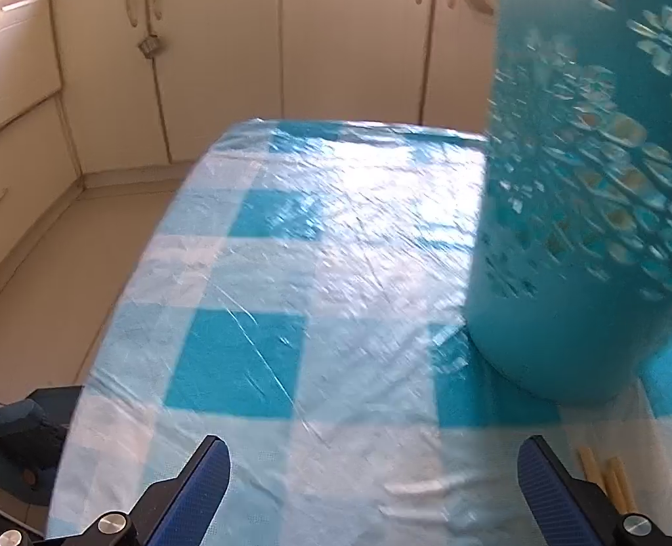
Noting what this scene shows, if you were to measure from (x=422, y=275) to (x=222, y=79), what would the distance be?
1.009 m

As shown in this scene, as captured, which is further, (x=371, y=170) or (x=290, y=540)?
(x=371, y=170)

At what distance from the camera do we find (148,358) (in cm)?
16.6

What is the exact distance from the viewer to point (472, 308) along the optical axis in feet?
0.564

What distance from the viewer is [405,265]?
215 millimetres

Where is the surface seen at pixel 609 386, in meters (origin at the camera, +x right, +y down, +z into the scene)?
(0.112, 0.043, 0.134)

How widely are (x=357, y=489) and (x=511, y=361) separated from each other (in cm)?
8.1

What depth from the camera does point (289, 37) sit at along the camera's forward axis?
0.904m

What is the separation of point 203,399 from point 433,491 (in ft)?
0.314

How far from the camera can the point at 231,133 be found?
34.3 cm

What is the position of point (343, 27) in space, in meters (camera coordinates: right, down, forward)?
(0.005, -0.616, 0.876)

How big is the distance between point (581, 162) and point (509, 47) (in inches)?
1.72

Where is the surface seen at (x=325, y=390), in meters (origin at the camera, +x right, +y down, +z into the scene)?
(-0.005, 0.046, 0.156)

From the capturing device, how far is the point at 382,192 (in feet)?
0.889

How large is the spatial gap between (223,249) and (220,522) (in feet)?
0.490

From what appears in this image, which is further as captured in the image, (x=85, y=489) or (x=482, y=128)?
(x=482, y=128)

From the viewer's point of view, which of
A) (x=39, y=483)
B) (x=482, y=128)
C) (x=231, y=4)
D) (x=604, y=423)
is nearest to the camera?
(x=604, y=423)

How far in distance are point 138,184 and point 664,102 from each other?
139.3 cm

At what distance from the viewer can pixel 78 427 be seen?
0.137 metres

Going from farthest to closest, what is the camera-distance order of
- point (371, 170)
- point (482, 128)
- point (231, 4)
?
point (482, 128), point (231, 4), point (371, 170)

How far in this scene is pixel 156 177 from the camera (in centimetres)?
120.5

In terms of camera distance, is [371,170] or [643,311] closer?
[643,311]

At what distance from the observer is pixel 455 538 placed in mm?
108
